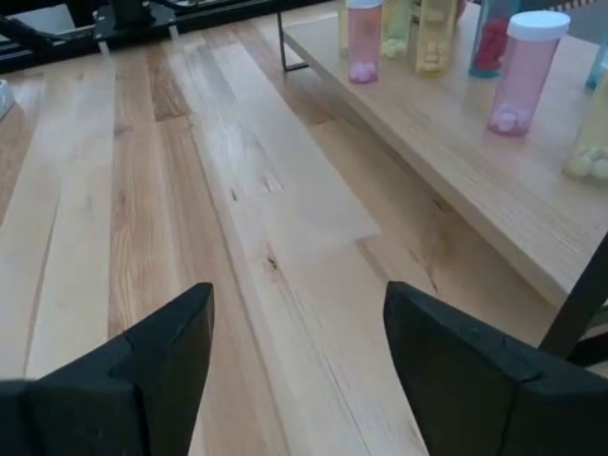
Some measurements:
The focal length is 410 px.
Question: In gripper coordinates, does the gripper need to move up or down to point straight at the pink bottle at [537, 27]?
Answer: To aim directly at the pink bottle at [537, 27], the end effector must shift, in its own frame, up.

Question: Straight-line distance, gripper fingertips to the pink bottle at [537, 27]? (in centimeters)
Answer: It measures 19.7 cm.

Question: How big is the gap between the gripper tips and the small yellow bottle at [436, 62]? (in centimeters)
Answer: The small yellow bottle at [436, 62] is 27.6 cm away.

